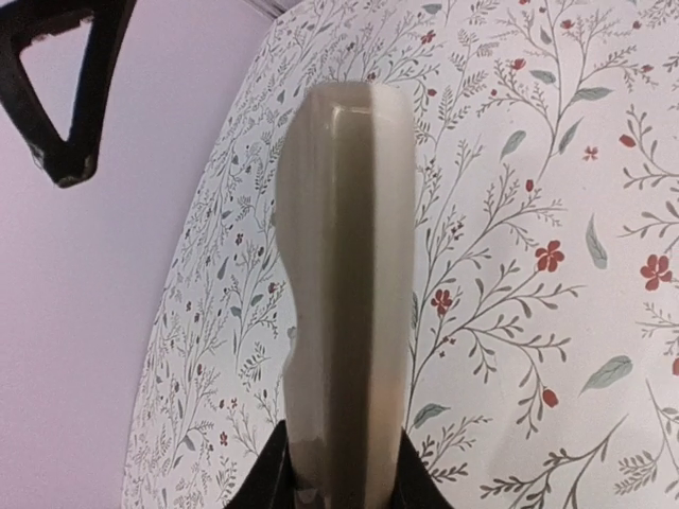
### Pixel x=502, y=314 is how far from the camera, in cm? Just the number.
19.1

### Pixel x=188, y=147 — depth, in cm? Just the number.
61.4

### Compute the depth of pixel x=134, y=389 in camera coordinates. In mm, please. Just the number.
564

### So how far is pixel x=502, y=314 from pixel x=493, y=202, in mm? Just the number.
73

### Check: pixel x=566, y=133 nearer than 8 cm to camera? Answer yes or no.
no

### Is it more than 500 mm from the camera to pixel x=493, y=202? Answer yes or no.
no

